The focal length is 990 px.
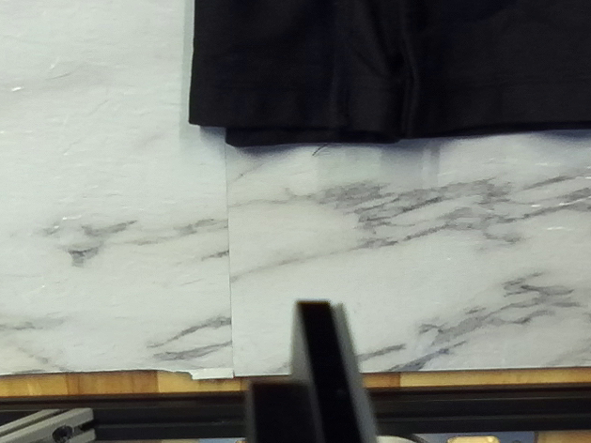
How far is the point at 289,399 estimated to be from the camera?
132mm

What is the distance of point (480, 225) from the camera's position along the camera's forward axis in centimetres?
52.3

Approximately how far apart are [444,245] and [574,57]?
109mm

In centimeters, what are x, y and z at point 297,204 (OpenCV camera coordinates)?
(0.0, -0.8, 51.5)

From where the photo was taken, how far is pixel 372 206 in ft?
1.696

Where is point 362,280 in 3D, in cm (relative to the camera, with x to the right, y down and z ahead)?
(3.4, 3.2, 52.7)

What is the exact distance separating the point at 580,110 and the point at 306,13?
139 mm

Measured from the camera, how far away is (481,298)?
0.533 metres

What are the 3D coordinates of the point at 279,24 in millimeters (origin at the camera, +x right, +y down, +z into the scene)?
(-9, -92, 481)

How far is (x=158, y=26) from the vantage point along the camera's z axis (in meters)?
0.489

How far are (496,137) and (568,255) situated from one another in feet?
0.245

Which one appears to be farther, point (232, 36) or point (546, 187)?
point (546, 187)

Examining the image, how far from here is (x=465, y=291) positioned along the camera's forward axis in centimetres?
53.1

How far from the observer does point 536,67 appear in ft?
1.622

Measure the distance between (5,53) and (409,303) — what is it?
0.799ft

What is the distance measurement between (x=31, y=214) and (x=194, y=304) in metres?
0.097

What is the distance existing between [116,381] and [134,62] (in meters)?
0.172

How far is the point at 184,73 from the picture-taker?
0.495 meters

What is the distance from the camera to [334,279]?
1.723ft
